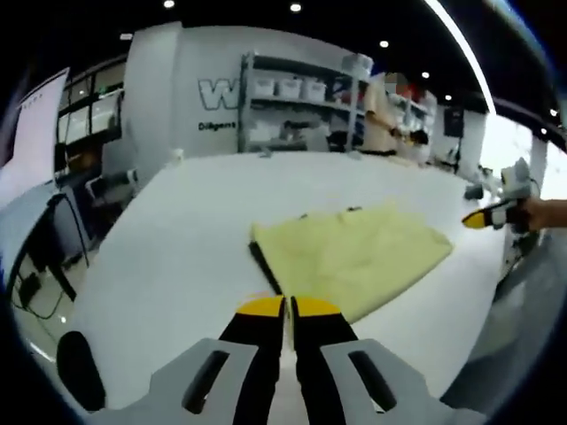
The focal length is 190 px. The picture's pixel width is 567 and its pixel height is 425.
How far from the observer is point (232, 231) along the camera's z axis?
1.070 ft

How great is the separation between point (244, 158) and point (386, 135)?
1.290 metres

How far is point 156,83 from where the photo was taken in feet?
4.871

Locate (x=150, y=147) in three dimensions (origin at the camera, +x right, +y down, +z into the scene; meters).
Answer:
(-1.719, -0.807, 1.799)

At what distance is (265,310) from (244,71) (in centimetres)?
291.5

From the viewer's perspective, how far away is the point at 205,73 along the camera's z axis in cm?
190.2

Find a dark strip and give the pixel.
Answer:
(264, 267)

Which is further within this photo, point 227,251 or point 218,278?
point 227,251

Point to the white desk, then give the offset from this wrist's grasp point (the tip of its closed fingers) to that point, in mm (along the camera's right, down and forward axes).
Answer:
[177, 240], offset (-190, 0, 164)

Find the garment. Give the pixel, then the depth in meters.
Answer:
(354, 255), 0.272 meters

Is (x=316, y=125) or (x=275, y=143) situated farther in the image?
(x=316, y=125)

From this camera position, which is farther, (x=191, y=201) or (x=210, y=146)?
(x=210, y=146)

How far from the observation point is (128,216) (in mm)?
344

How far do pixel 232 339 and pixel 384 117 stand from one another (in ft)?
6.059

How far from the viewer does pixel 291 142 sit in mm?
2218

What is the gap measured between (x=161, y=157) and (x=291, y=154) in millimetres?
1859

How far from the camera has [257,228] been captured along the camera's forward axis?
0.313m

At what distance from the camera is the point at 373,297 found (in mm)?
194

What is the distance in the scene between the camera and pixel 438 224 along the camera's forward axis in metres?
0.382

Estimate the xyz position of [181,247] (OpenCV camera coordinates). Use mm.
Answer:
(-176, 59, 273)
